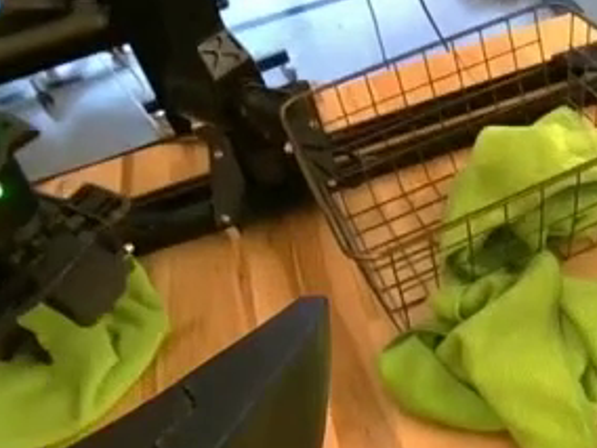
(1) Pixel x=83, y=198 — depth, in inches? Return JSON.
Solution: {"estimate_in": 23.7}
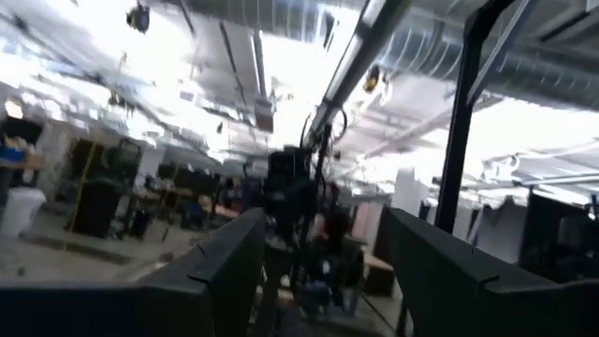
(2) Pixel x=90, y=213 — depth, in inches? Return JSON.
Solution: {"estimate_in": 199.4}
